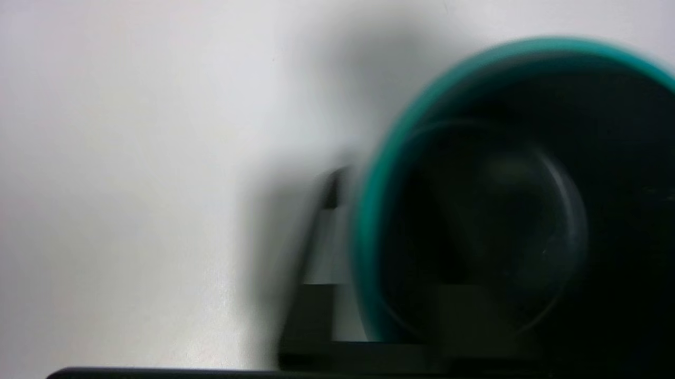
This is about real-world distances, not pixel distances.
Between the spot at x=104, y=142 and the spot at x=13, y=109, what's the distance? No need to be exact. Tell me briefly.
Roughly 38 mm in a straight line.
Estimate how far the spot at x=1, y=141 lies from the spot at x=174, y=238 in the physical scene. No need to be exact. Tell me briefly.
Just about 81 mm.
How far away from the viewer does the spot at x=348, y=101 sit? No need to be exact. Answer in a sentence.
The spot at x=348, y=101 sits about 171 mm away.
